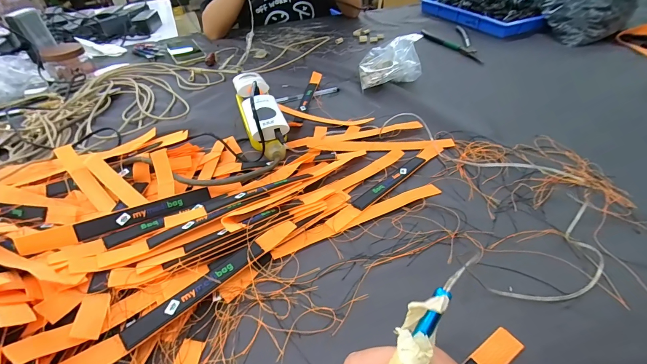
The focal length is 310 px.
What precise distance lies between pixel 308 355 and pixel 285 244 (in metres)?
0.113

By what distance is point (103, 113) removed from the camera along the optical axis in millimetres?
603

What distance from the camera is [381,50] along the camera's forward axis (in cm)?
66.4

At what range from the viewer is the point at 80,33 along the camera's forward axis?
91.3 centimetres

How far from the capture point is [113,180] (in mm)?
390

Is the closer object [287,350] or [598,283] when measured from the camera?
[287,350]

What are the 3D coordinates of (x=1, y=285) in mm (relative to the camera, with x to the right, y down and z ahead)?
(-253, 81, 243)

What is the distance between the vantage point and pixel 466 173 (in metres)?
0.420

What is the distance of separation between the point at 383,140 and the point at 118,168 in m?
0.384

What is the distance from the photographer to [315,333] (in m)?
0.272

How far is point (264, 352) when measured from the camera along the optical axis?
262 millimetres

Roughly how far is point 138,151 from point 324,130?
10.93 inches

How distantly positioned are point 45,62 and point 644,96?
4.165ft

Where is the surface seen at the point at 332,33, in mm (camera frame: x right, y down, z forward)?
(27, -418, 869)

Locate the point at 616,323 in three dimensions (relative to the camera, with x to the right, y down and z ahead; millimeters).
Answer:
(248, 120, 262)

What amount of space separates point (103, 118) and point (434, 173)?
0.606 metres

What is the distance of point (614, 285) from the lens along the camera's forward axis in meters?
0.289

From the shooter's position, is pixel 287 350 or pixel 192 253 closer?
pixel 287 350

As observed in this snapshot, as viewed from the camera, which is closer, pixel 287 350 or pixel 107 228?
pixel 287 350

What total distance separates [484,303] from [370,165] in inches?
8.84

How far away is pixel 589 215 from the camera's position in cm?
34.8

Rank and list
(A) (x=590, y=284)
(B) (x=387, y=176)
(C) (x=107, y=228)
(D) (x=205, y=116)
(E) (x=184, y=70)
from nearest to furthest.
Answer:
(A) (x=590, y=284) → (C) (x=107, y=228) → (B) (x=387, y=176) → (D) (x=205, y=116) → (E) (x=184, y=70)

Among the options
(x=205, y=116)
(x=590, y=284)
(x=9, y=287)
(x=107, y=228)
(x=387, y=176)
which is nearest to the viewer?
(x=9, y=287)
